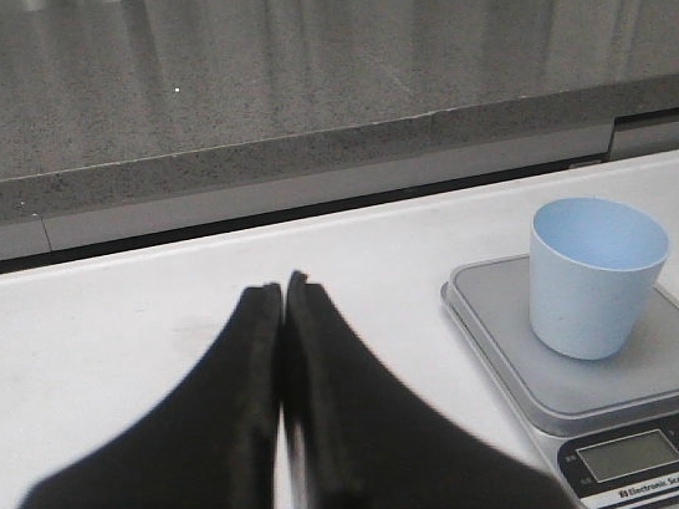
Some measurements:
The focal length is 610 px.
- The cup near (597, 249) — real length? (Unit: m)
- around 0.100 meters
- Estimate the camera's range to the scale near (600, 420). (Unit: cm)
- around 35.9 centimeters
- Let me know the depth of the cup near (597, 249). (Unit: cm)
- around 39.8 centimeters
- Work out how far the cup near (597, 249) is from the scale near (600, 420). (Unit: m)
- around 0.105 meters
